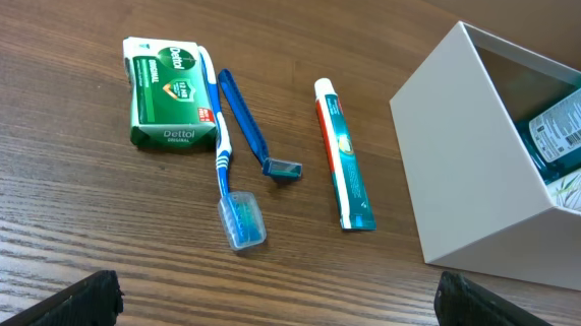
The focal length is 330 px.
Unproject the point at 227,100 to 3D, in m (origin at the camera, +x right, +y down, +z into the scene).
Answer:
(-0.053, -0.053, 0.278)

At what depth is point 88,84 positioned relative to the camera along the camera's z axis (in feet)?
0.774

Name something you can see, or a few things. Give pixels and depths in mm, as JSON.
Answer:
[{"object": "green soap box", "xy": [165, 93], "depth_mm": 220}, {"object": "toothbrush", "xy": [225, 148], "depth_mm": 234}, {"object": "blue razor", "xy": [253, 129], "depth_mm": 260}, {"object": "toothpaste tube", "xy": [345, 153], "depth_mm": 270}]

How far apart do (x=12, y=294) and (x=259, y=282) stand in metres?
0.127

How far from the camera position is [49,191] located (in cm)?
18.6

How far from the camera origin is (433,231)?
261 millimetres

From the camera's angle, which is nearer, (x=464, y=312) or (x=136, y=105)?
(x=464, y=312)

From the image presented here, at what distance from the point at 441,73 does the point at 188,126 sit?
220 mm

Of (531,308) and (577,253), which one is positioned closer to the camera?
(577,253)

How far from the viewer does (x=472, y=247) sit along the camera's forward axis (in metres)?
0.230

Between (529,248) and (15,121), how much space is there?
348 mm

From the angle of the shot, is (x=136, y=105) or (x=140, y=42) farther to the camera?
(x=140, y=42)

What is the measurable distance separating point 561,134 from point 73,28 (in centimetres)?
45.2

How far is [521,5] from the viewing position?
591 millimetres

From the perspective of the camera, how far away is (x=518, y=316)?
67 mm

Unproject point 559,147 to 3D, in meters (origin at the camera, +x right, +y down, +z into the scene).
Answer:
(0.263, -0.015, 0.330)

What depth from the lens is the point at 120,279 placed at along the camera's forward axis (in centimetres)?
17.5

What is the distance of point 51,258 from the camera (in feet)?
0.551
